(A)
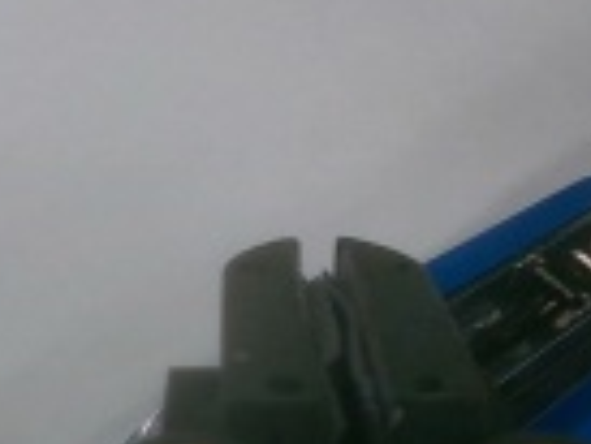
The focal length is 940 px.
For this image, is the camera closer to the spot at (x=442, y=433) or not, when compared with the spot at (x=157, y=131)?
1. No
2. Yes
2.
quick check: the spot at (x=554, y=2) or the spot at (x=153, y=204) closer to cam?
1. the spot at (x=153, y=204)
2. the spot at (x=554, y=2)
1.
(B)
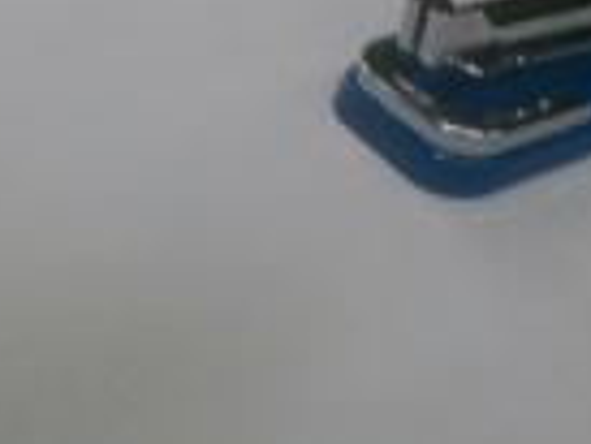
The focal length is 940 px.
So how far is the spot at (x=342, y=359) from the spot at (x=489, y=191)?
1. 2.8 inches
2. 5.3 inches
1.
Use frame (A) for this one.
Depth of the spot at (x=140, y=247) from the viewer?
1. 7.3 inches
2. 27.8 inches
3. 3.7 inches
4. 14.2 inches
1.
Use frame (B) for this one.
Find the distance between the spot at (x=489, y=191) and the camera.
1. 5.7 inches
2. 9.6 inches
2.
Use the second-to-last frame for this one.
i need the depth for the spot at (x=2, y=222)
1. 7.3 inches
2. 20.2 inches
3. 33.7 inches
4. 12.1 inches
1.
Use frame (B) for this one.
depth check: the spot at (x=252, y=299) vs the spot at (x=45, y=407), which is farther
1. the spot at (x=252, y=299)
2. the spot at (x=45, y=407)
1.
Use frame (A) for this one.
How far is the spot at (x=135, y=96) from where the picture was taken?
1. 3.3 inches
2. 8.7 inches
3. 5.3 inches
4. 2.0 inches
2.
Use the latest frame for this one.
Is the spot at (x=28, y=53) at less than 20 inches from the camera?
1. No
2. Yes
2.
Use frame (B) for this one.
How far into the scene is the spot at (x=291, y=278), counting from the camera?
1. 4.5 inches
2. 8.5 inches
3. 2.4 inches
2.
